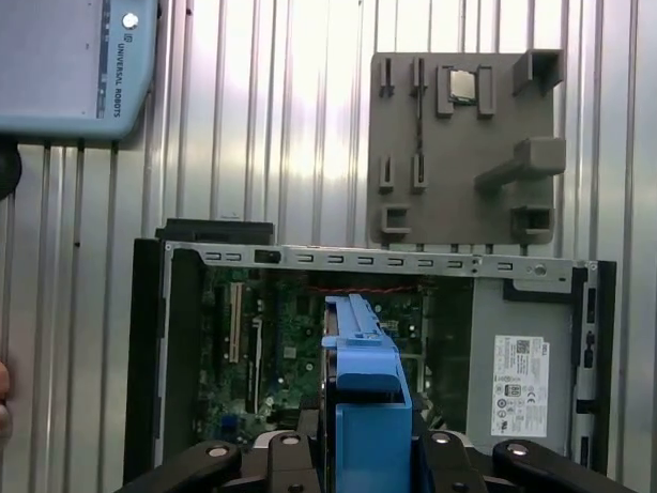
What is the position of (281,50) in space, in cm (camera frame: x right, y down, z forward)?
(-5.4, -22.8, 49.4)

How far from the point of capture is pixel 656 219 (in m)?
0.482

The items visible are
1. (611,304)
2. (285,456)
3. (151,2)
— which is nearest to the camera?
(285,456)

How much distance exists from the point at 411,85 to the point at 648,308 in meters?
0.375

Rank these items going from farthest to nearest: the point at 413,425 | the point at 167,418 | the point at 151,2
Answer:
the point at 151,2, the point at 167,418, the point at 413,425

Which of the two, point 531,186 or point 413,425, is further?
point 531,186

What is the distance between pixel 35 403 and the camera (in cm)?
49.1

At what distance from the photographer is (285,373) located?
468mm

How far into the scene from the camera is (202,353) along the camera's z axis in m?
0.470

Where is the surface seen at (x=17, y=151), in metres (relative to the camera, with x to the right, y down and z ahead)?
(-0.368, -0.113, 0.499)

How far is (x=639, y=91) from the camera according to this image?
0.487 metres

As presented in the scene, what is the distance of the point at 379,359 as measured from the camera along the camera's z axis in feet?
0.394

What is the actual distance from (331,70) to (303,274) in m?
0.239

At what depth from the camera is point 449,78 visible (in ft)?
1.544

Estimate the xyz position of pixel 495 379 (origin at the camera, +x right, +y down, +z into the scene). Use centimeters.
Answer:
(13.0, 10.3, 32.5)

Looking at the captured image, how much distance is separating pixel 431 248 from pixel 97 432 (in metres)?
0.441

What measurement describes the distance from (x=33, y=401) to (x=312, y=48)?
0.526 metres

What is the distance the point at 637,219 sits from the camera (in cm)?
48.3

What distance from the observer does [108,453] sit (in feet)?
1.599

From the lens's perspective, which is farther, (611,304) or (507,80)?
(507,80)

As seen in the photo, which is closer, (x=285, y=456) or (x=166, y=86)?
(x=285, y=456)

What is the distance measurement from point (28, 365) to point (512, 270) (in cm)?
53.4

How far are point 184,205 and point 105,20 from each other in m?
0.219
